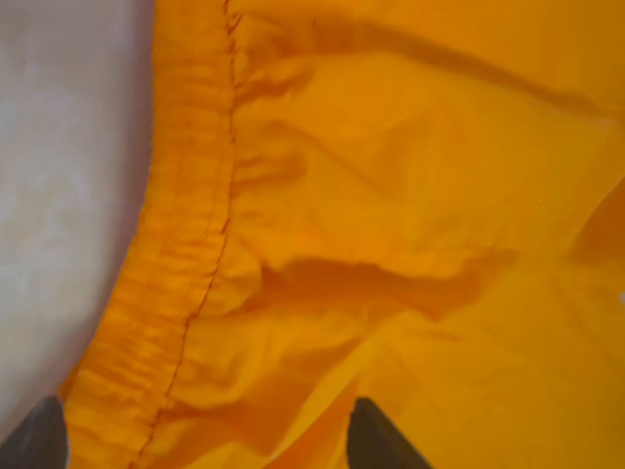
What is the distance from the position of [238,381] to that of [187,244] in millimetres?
60

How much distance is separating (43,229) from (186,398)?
0.305 feet

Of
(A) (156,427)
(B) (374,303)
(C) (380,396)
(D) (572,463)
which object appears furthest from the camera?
(D) (572,463)

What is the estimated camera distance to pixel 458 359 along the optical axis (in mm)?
328

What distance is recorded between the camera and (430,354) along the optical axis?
314 millimetres

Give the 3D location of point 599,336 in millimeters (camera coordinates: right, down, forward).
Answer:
(209, 68, 404)

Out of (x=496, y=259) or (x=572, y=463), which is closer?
(x=496, y=259)

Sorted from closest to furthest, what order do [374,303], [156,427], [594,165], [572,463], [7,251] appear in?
[7,251] < [156,427] < [374,303] < [594,165] < [572,463]

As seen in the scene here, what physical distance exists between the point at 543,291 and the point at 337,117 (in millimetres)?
218

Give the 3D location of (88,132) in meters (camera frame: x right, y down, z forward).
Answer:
(-0.102, -0.043, 0.174)

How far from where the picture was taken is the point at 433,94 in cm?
24.6

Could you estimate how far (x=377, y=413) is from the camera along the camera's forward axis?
9.5cm

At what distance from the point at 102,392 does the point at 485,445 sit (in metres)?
0.280

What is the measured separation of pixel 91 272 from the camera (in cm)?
18.1

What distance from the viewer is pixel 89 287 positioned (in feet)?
0.596

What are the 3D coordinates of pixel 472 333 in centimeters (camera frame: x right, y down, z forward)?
(9.8, 5.8, 32.5)

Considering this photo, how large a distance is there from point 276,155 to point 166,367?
9.9cm

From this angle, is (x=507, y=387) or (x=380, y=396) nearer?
(x=380, y=396)

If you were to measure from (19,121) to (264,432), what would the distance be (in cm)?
16.3

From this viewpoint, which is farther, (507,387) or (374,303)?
(507,387)

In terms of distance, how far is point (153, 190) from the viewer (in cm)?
17.2

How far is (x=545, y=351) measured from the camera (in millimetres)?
376

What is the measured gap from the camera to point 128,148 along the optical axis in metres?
0.185
